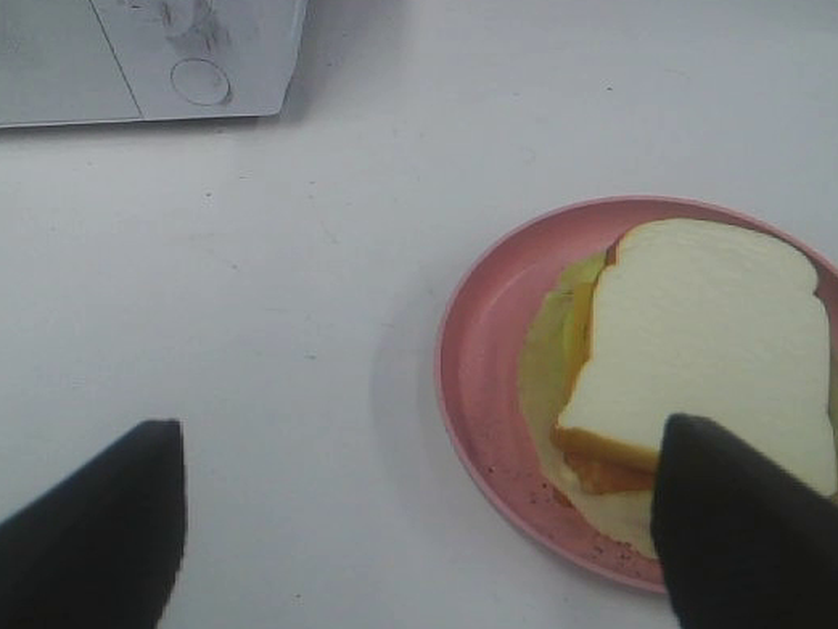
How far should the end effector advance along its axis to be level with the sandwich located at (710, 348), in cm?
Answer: The remaining forward travel before the fingers are even with the sandwich located at (710, 348) is 20.9 centimetres.
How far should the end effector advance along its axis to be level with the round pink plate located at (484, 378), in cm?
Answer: The remaining forward travel before the fingers are even with the round pink plate located at (484, 378) is 25.2 centimetres.
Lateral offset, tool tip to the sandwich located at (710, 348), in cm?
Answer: In the left-right direction, the sandwich located at (710, 348) is displaced from the claw by 13.0 centimetres right.
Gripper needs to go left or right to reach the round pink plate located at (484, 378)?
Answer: Aligning the TCP with the round pink plate located at (484, 378) requires a shift to the right.
